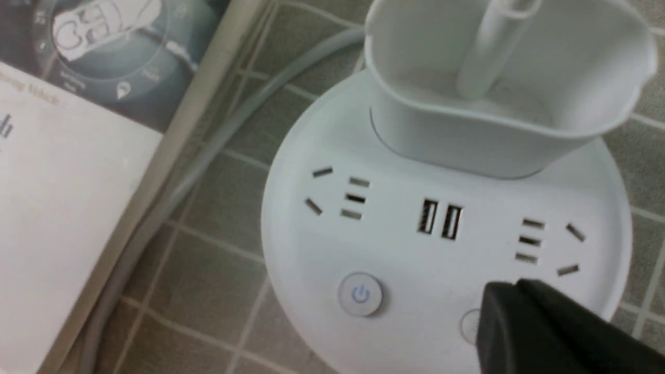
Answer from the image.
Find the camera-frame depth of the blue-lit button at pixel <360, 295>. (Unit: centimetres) 16.9 cm
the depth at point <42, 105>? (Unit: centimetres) 18.4 cm
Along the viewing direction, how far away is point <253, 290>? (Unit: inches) 8.0 in
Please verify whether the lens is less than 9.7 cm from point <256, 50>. No
